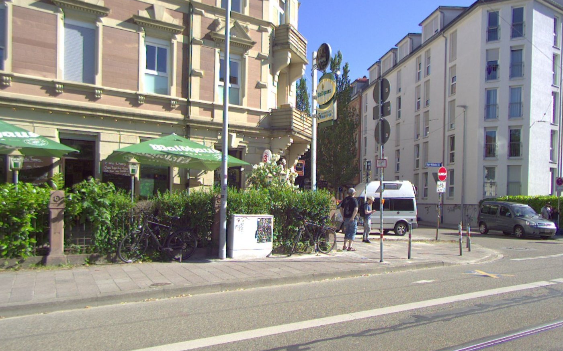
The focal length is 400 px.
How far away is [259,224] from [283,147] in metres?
9.32

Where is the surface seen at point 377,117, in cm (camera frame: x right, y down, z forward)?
(234, -135, 973)

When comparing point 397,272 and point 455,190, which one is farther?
point 455,190

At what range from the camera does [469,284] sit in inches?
286

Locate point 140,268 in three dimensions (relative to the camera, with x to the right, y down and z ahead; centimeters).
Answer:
(-285, 180, 788)

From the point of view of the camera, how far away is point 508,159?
28.1 m

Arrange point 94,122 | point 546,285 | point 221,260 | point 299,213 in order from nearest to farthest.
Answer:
point 546,285, point 221,260, point 299,213, point 94,122

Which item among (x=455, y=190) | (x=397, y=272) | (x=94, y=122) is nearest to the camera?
(x=397, y=272)

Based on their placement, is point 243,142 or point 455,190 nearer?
point 243,142

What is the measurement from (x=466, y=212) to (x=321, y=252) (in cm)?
2312

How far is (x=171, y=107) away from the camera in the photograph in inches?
600

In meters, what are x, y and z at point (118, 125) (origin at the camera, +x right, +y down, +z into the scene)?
(-5.82, -1.72, 14.23)

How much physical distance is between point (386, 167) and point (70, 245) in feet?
128

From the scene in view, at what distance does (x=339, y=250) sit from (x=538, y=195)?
1869 centimetres

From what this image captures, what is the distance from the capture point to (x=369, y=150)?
49187 mm

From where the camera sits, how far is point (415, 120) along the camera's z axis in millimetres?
38350

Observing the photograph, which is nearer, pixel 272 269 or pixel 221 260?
pixel 272 269

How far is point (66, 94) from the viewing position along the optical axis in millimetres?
13445

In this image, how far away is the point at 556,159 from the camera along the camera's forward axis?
98.0 feet

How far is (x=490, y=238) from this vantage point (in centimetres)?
1743

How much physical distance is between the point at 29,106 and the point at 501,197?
1046 inches

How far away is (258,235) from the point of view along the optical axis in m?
9.93

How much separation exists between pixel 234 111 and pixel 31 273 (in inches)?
413
